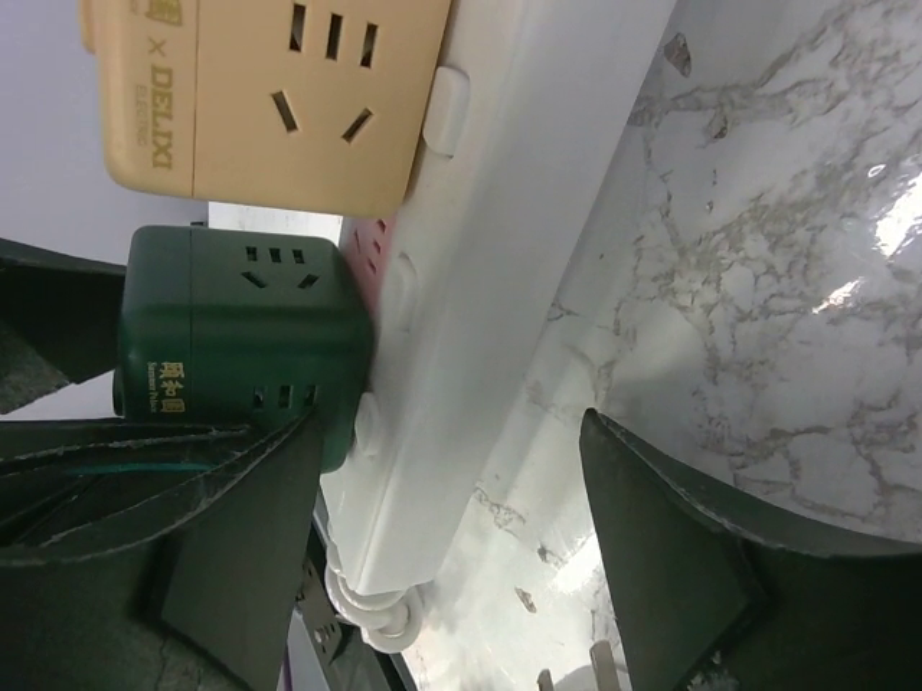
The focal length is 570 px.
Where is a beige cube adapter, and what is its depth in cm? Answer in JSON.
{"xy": [283, 104], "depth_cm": 10.3}
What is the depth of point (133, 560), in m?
0.062
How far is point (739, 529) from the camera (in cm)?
7.4
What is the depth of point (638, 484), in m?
0.101
